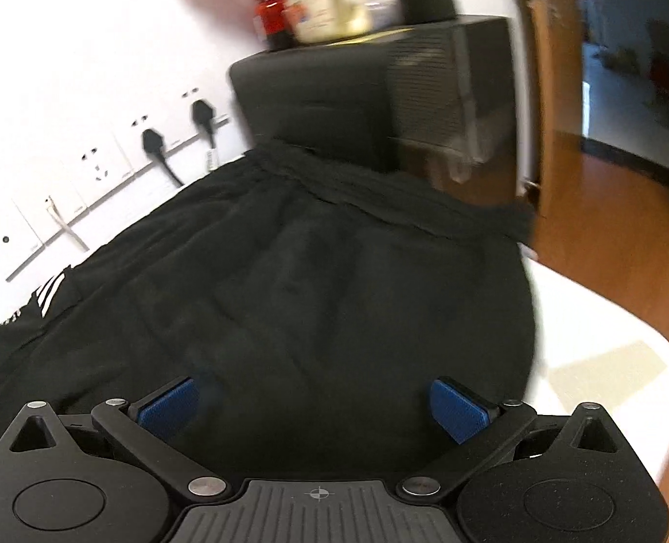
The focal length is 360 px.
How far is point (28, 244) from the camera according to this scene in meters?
0.377

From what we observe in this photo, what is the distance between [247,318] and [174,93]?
1.251 feet

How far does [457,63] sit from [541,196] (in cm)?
118.4

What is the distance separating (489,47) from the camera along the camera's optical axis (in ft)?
1.186

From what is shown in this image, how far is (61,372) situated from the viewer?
230 mm

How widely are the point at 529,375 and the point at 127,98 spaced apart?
53.1cm

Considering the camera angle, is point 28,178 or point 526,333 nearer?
point 526,333

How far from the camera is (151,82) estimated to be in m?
0.408

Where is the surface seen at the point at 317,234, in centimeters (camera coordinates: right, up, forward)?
(-1.2, 2.8, 27.1)

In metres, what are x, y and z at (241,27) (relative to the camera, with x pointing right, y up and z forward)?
(-0.132, 0.369, 0.445)

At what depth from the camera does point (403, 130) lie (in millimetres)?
319

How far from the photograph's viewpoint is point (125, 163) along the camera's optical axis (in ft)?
1.408

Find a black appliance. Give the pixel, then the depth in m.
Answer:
(381,96), 0.298 m

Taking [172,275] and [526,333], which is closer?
[526,333]

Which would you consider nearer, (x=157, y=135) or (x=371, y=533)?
(x=371, y=533)

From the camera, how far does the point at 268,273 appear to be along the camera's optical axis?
0.862 ft

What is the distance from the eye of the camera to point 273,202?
1.074ft

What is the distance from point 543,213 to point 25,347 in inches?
63.18
